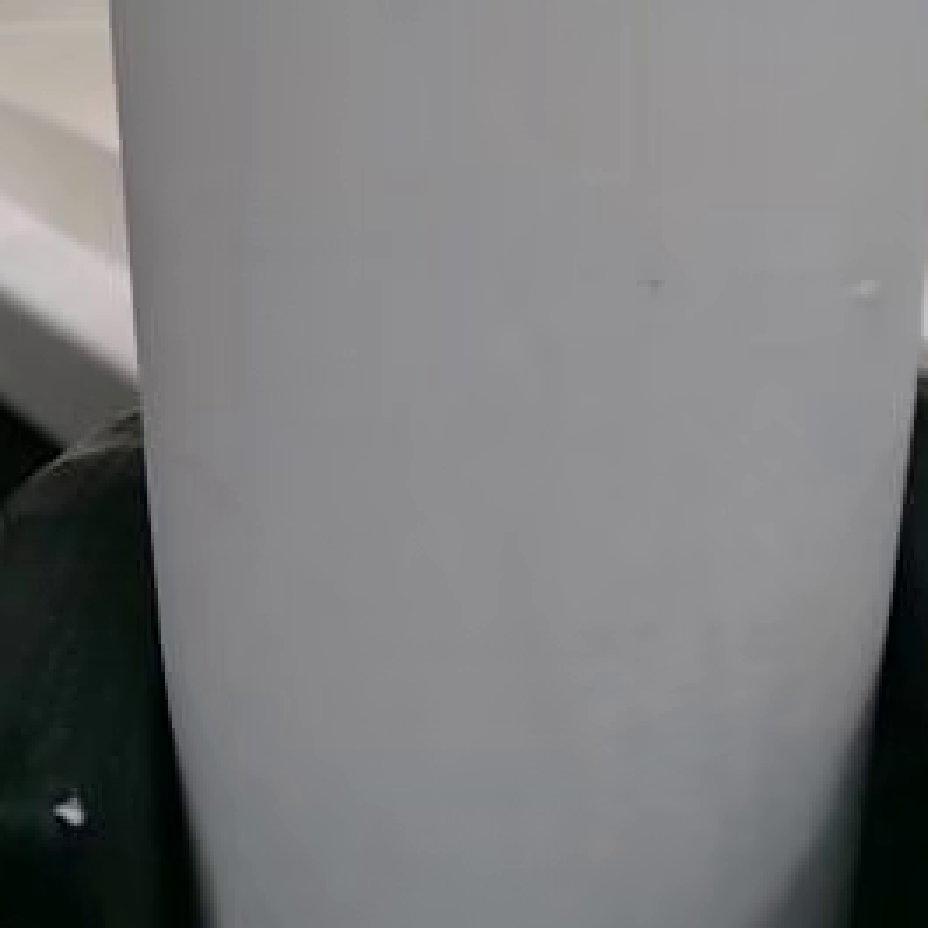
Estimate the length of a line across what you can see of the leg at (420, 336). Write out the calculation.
Actual size ≈ 3.5 cm
Edge pixels: (138, 336), (919, 336)
Size in the image = 919 − 138 = 781 px
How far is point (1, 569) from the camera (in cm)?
6.9
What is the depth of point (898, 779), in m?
0.062
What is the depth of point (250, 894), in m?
0.065
